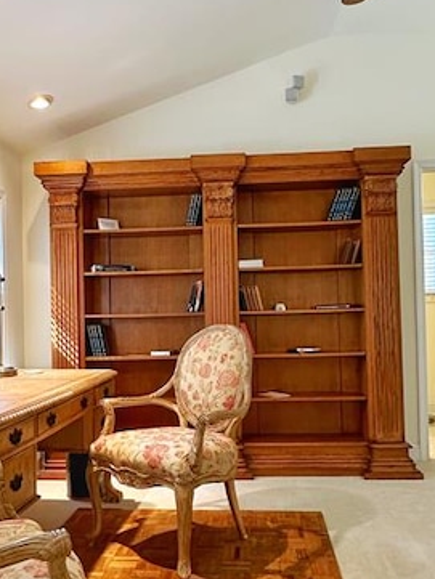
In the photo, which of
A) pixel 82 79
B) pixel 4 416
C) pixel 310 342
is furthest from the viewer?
pixel 310 342

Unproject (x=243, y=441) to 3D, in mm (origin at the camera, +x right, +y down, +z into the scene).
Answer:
(168, 1066, 4047)

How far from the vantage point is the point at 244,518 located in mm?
3066

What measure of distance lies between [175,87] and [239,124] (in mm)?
539

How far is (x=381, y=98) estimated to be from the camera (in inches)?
173

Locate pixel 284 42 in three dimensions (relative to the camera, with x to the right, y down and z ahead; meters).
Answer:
(0.46, -1.73, 4.20)

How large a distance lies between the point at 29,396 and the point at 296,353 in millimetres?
2126

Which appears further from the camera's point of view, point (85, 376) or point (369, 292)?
point (369, 292)

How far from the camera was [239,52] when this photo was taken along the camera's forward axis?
4067 millimetres

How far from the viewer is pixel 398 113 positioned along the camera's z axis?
4377 mm

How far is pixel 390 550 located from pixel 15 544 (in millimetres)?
2054

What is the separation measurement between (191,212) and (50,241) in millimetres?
1052

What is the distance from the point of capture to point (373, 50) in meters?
4.40

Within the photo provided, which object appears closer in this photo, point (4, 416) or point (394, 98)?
point (4, 416)

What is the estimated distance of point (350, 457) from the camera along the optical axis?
12.9 feet

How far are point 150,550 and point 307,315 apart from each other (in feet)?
7.02

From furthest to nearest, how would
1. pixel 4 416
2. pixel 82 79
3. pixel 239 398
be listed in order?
1. pixel 82 79
2. pixel 239 398
3. pixel 4 416

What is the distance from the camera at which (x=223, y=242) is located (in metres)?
4.03

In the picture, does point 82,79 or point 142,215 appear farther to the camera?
point 142,215

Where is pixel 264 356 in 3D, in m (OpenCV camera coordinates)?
(0.30, 0.46, 3.95)

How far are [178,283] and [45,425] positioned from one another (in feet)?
7.41

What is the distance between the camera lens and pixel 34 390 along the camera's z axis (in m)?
2.49

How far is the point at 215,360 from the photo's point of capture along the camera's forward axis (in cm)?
295
